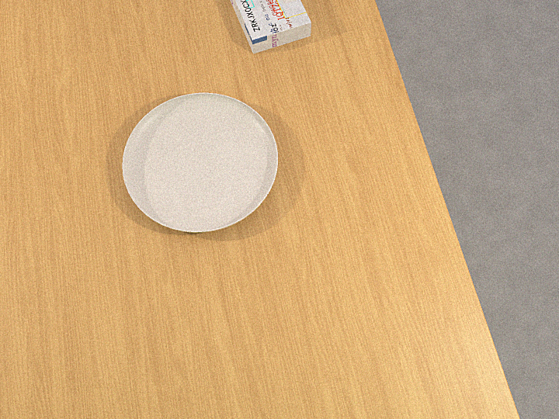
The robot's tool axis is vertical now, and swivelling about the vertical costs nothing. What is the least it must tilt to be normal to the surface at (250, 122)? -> Around 26 deg.
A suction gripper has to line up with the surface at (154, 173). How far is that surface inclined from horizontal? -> Around 0 deg.
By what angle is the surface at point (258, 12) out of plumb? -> Around 90 deg.
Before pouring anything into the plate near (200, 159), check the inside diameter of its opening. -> Around 9.7 inches.
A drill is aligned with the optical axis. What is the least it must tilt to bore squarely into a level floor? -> Around 22 deg.
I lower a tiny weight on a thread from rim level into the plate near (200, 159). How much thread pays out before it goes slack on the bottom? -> Around 0.8 inches.
